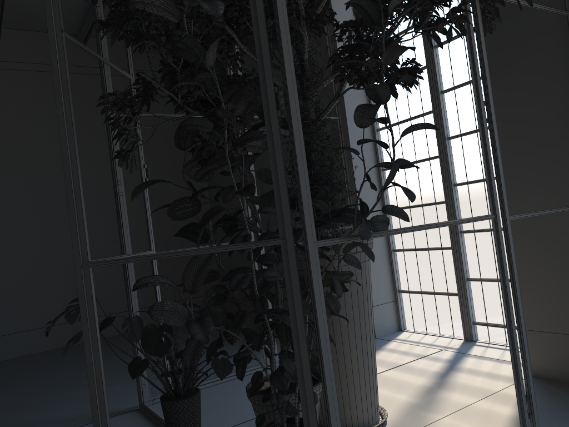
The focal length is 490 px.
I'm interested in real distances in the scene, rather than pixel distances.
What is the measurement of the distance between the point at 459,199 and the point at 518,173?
110cm

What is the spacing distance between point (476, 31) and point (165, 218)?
19.3ft

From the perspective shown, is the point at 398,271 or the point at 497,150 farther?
the point at 398,271

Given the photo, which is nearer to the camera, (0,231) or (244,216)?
(244,216)

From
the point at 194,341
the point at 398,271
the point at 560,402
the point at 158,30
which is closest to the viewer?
the point at 194,341

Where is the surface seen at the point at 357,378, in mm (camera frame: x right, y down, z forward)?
(411, 929, 2769)

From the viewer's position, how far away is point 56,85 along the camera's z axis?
1852mm

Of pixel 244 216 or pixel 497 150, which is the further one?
pixel 497 150

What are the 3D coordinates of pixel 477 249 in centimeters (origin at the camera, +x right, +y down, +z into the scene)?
(167, 32, 427)

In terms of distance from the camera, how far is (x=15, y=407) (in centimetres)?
413

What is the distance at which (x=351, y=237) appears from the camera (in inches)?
73.0

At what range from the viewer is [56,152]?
677 centimetres

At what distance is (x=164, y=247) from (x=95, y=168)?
1.52m

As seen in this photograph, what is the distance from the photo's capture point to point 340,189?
2.88m

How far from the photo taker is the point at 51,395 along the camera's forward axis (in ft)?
14.3

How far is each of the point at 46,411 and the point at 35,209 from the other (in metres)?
3.42

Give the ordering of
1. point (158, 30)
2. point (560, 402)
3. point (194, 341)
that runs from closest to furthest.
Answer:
point (194, 341) → point (158, 30) → point (560, 402)

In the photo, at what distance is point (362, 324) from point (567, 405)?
1.26m

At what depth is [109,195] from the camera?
7.10m

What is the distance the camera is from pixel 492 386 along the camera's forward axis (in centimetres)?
324

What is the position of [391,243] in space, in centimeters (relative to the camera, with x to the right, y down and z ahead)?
(111, 31, 511)

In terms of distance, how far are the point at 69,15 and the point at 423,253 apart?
539cm

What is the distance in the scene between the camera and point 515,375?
2.32 meters
